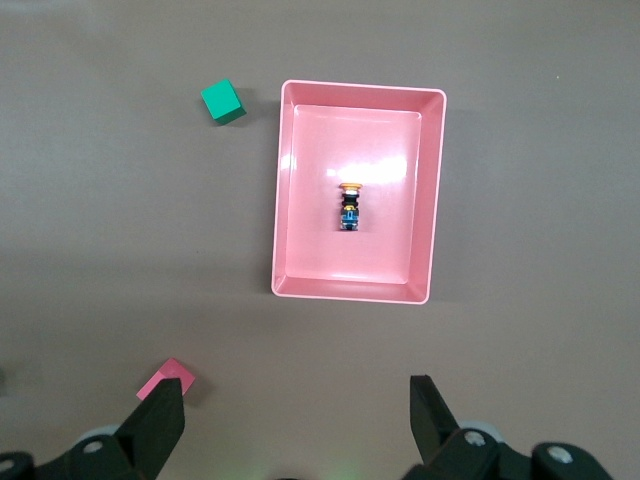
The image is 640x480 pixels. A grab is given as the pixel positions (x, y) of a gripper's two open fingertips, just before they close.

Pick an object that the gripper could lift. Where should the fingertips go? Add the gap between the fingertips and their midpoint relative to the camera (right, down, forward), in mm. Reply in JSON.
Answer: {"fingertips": [[207, 113], [245, 94]], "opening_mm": 71, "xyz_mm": [-160, -229, 642]}

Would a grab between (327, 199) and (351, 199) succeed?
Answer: No

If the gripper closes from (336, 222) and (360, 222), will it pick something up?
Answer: Yes

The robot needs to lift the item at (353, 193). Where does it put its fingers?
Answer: [[335, 206], [362, 208]]

